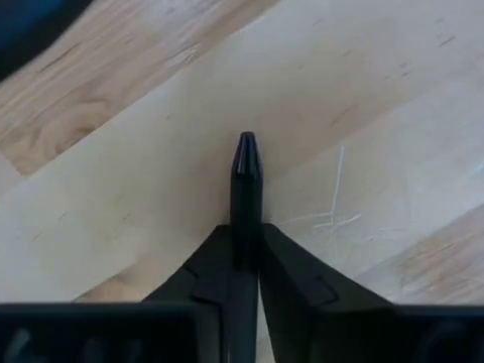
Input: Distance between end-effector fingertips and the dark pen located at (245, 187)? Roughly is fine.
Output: 2 cm
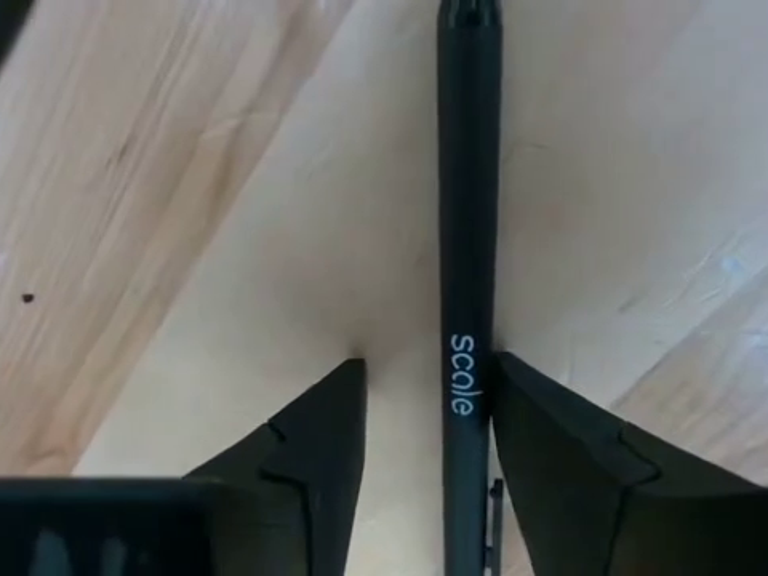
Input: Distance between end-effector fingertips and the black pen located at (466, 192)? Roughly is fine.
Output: 5 cm
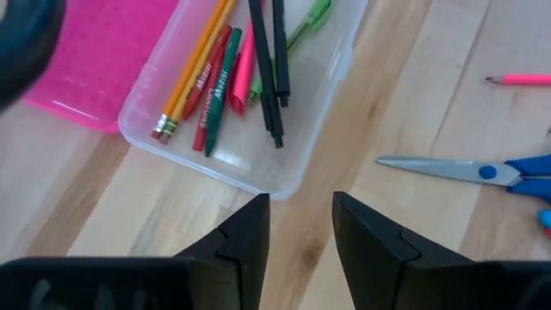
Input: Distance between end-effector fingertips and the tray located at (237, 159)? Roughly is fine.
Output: 12 cm
